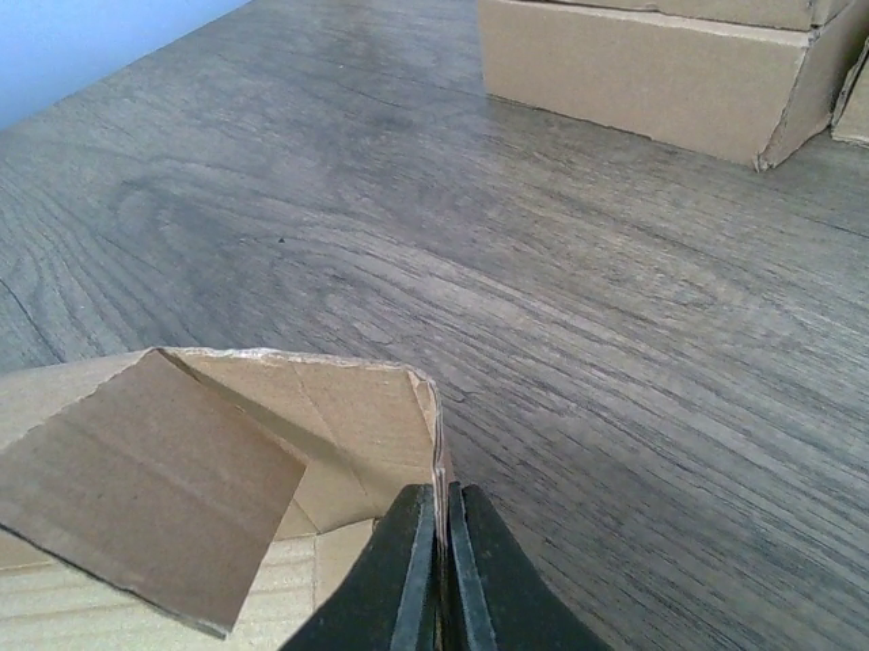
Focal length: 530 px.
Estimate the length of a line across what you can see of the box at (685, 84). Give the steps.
True span ≈ 19.2 cm
Edges: (486, 84), (841, 84)
Span in pixels = 841 - 486 = 355 px
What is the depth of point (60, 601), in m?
0.175
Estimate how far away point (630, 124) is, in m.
0.296
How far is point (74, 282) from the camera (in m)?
0.302
